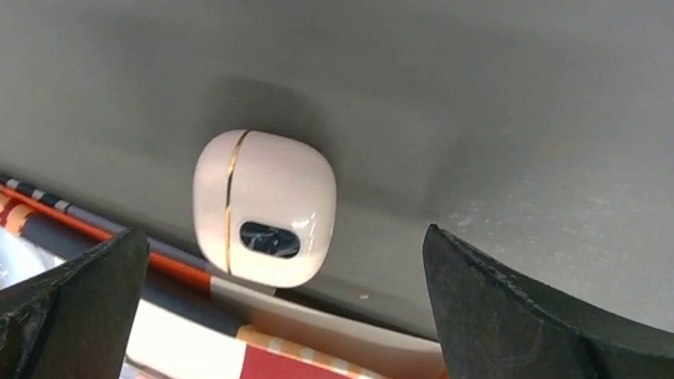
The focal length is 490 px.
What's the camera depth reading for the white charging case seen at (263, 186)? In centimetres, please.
14.1 centimeters
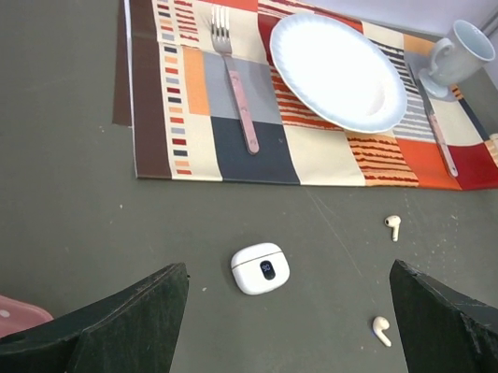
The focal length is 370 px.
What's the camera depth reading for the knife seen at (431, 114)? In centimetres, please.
59.6 centimeters
